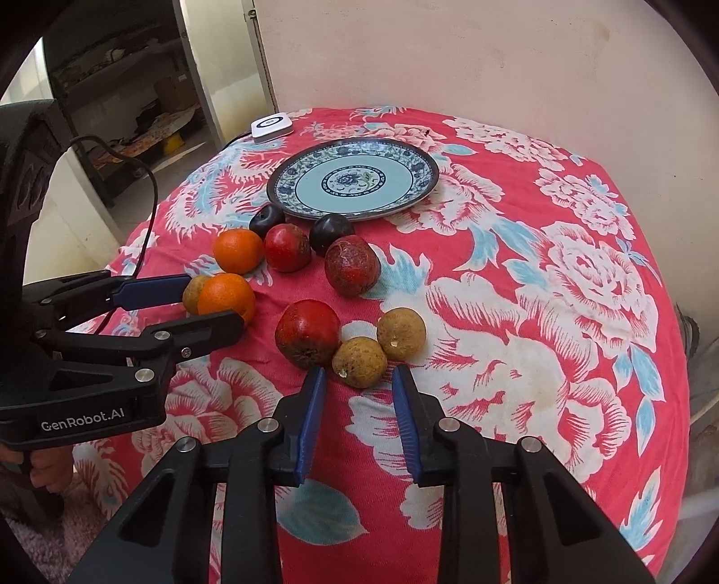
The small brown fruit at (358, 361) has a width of 0.02 m.
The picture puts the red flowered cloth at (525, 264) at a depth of 0.16 m.
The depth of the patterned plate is 0.23 m.
